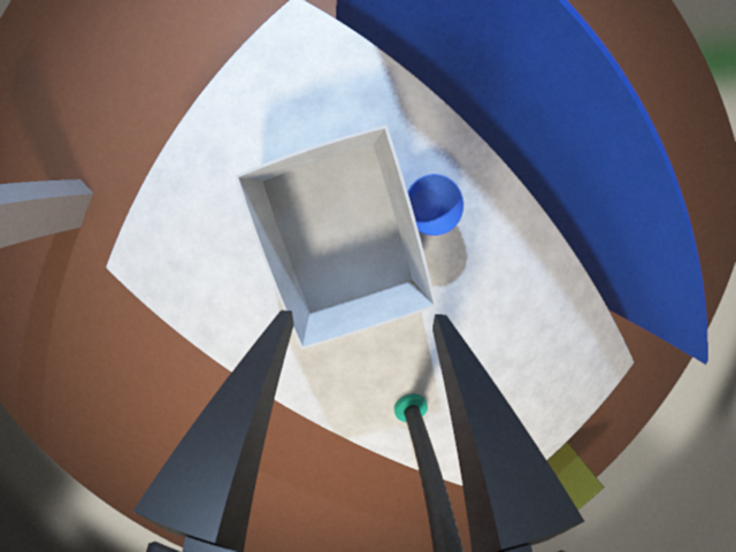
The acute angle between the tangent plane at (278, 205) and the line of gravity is 89°.
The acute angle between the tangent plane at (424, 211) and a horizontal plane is 1°.
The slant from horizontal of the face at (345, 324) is 90°.
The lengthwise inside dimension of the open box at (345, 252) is 11.6 inches.
